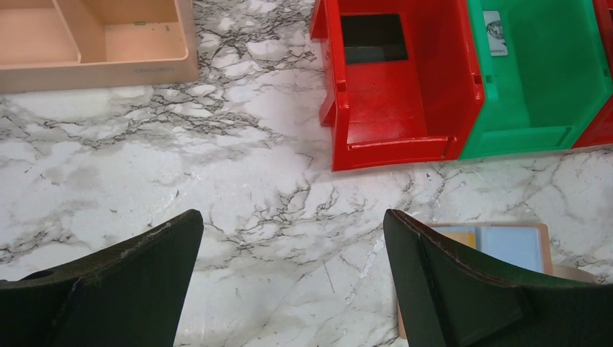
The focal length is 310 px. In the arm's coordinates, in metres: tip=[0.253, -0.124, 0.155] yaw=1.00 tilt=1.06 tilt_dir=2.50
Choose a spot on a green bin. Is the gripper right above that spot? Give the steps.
Green bin: pixel (546, 74)
Where the gripper would land: (281, 225)
Error right in the image ~ 0.263 m
Error up in the image ~ 0.147 m
Image right, in the arm's axes = (cos(yaw), sin(yaw)) = (cos(1.00), sin(1.00)) = (0.540, 0.841)
Image up, in the arm's axes = (-sin(yaw), cos(yaw)) = (-0.841, 0.540)
Move = error right * image right + error up * image up = 0.263 * (0.540, 0.841) + 0.147 * (-0.841, 0.540) = (0.018, 0.301) m
Target = tip + move = (0.253, -0.124) + (0.018, 0.301) = (0.271, 0.177) m
Distance to move = sqrt(0.018**2 + 0.301**2) = 0.302 m
Lined up (within 0.02 m)? 0.302 >= 0.02, so no
